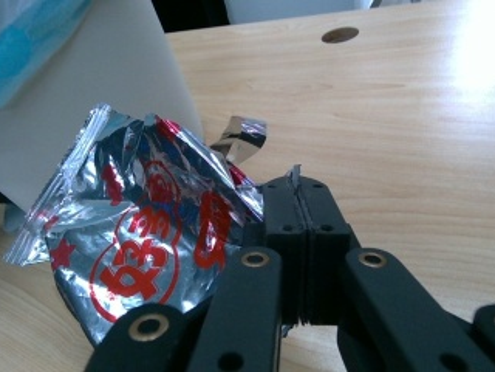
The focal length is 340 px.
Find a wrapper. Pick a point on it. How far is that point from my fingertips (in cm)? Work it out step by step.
Where the fingertips would meet: at (290, 205), depth ~ 11.2 cm
Wrapper: at (144, 206), depth ~ 12.6 cm
Forward = object depth - fingertip depth = 12.6 - 11.2 = 1.4 cm
Right of the fingertips ~ -5.4 cm
Down from the fingertips ~ 0.1 cm
Distance = sqrt(forward**2 + right**2 + down**2) = sqrt(1.4**2 + (-5.4)**2 + 0.1**2) = 5.6 cm
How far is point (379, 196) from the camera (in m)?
0.240
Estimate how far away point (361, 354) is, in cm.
6.8
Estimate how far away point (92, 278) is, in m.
0.106
